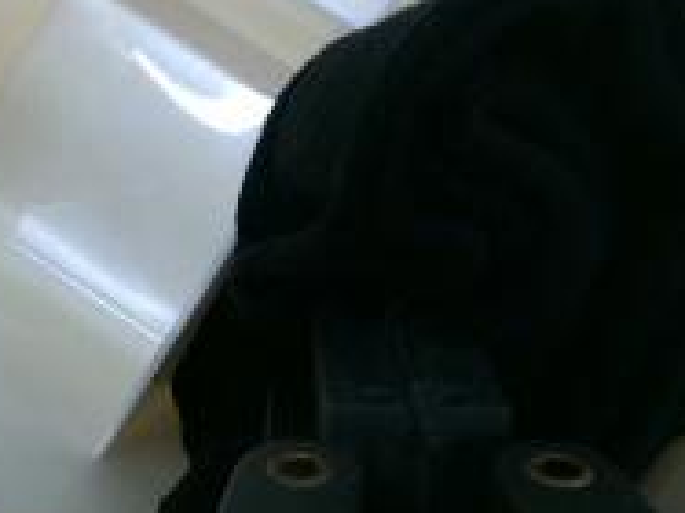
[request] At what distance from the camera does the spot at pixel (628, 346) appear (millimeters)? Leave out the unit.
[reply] 81
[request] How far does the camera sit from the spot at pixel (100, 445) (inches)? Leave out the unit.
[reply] 3.9
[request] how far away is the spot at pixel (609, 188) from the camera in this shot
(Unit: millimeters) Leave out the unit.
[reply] 78
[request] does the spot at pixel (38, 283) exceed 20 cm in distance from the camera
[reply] no
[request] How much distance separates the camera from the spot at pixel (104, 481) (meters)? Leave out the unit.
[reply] 0.084
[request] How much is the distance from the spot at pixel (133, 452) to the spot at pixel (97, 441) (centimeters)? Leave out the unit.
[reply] 1.5
